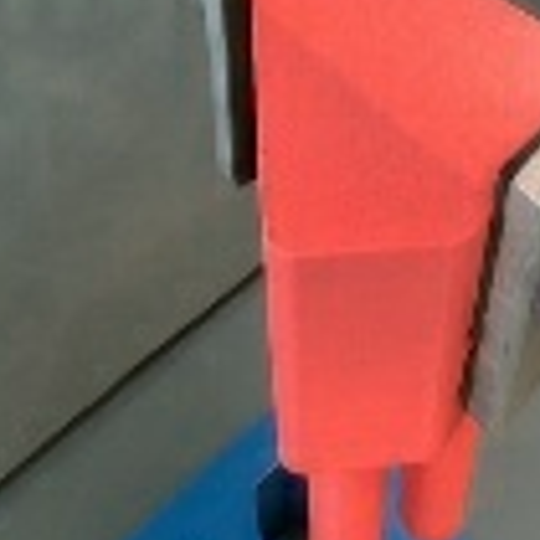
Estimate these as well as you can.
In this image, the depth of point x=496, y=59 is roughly 0.13 m.
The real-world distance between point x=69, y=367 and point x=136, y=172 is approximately 0.09 m.
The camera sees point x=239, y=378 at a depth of 0.47 m.
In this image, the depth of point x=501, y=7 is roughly 0.14 m.
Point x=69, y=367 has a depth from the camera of 0.45 m.
